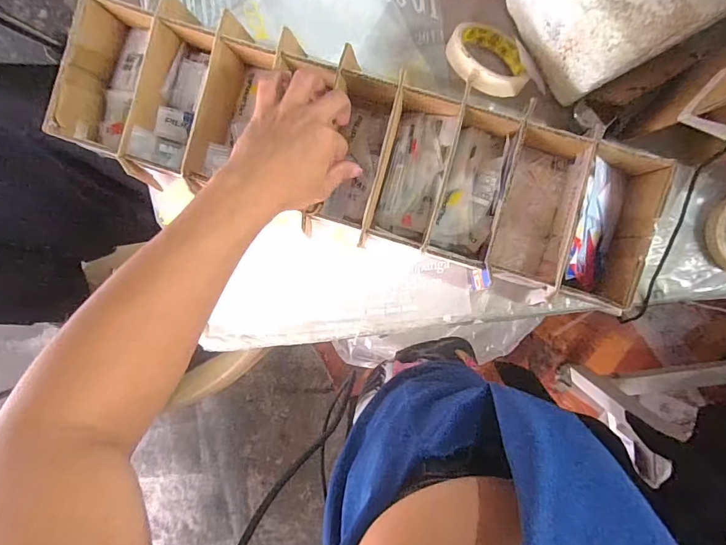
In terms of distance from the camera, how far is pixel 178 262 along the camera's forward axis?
1.006 feet

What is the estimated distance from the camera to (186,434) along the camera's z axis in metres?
1.43

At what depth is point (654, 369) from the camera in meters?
1.21

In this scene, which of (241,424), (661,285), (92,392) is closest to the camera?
(92,392)

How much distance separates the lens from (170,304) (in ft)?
0.97

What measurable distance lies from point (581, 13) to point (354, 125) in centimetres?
24.6

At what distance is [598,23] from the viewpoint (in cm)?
36.1

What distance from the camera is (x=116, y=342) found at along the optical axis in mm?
273

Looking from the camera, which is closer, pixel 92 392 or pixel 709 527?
pixel 92 392

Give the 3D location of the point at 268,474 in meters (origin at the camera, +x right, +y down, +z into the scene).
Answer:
(-0.294, 0.628, 1.408)

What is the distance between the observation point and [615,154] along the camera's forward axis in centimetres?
41.7

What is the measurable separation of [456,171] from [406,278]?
0.14 m

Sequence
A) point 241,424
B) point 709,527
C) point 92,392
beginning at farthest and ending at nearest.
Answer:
point 241,424
point 709,527
point 92,392

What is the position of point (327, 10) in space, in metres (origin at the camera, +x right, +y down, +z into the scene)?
(-0.042, -0.311, 0.497)

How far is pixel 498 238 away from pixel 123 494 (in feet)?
1.32

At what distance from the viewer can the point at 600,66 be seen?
37.4cm

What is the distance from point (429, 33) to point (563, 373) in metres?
1.06

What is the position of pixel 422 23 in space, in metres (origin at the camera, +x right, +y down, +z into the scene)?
(0.069, -0.290, 0.484)

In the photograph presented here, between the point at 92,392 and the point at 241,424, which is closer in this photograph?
the point at 92,392

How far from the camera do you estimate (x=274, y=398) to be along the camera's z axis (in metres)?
1.37

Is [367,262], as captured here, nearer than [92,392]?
No

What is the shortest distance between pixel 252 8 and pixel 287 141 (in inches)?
10.06

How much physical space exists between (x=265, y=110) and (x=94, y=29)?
24.3cm
